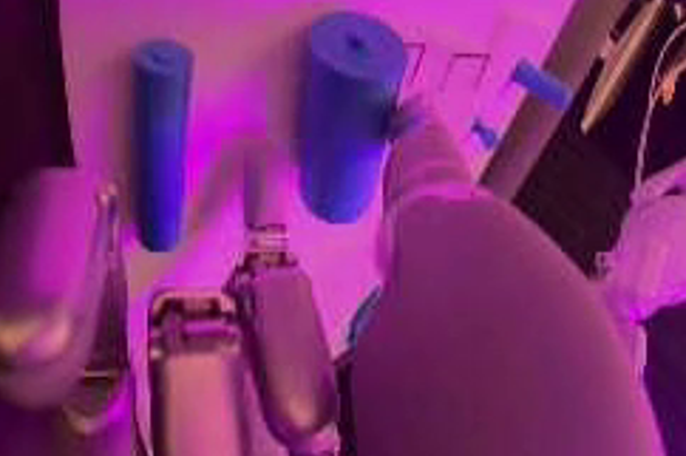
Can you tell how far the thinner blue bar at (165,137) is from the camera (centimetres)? That's 9 centimetres.
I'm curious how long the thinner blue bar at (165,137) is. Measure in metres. My estimate is 0.05 metres.
